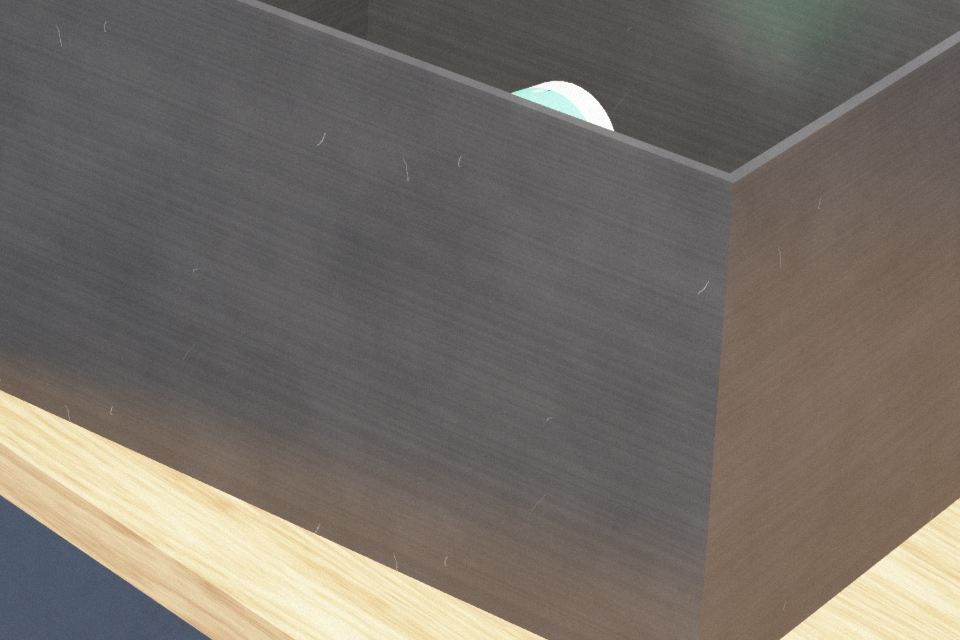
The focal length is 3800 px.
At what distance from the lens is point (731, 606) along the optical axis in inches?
55.58

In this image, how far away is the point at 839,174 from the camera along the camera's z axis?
4.487ft

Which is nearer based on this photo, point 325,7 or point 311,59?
point 311,59

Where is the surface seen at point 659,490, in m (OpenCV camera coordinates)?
(0.065, 0.062, 1.383)

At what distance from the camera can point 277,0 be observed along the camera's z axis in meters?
1.73

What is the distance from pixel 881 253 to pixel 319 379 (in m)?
0.22

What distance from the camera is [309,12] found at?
1757 millimetres

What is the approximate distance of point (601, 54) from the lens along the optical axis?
5.629ft

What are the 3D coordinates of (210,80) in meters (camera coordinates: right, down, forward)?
(-0.103, -0.091, 1.446)

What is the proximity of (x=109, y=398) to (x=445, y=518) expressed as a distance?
0.17 metres

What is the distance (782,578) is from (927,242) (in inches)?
5.48

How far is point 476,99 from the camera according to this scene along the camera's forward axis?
1.36 meters

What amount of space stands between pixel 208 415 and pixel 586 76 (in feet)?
0.98

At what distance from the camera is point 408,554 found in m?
1.48

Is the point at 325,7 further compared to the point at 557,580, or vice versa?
the point at 325,7

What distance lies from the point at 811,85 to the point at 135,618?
4.551 ft

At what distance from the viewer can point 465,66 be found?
1770 millimetres

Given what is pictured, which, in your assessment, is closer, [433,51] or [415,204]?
[415,204]

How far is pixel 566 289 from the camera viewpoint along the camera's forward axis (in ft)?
4.51

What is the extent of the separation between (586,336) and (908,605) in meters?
0.20

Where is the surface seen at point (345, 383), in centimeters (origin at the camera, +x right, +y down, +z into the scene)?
(-5.2, 2.4, 146.4)
